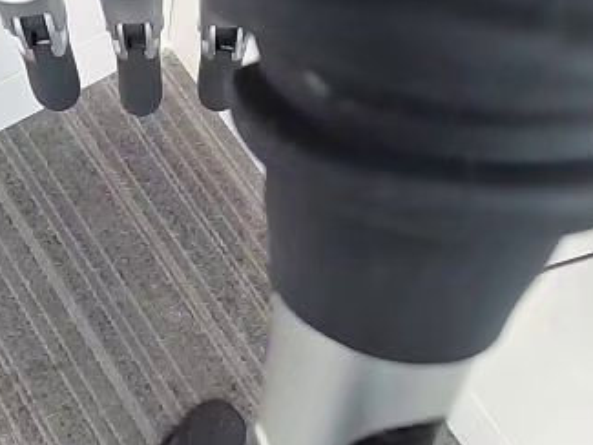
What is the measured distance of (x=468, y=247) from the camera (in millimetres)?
73

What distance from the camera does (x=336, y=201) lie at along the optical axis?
0.235 ft

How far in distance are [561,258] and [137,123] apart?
456 mm

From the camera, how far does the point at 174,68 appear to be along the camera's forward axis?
651 mm

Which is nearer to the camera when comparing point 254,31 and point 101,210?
point 254,31

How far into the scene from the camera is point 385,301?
0.078m

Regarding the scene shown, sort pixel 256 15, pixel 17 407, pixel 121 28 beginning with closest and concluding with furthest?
pixel 256 15 → pixel 121 28 → pixel 17 407

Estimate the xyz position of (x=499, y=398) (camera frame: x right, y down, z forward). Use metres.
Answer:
(0.180, 0.156, 0.554)

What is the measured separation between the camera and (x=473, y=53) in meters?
0.061

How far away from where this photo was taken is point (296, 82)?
7.0 cm

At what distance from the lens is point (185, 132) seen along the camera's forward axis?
63.9 centimetres

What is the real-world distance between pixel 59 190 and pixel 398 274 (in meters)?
0.587

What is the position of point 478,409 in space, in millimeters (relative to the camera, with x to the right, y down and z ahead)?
(177, 181, 606)

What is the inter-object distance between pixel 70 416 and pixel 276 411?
52.5 cm

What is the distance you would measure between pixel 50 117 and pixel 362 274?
2.023 ft

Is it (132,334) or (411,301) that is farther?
(132,334)

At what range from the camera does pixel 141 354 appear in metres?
0.579

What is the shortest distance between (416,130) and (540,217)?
0.73 inches

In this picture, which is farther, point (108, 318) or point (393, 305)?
point (108, 318)

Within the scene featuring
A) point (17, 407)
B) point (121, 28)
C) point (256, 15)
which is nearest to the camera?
point (256, 15)

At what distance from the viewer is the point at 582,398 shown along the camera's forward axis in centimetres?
43.9

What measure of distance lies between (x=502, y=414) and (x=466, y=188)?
556mm

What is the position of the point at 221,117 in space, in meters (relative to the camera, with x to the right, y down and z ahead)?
(-0.090, -0.128, 0.652)
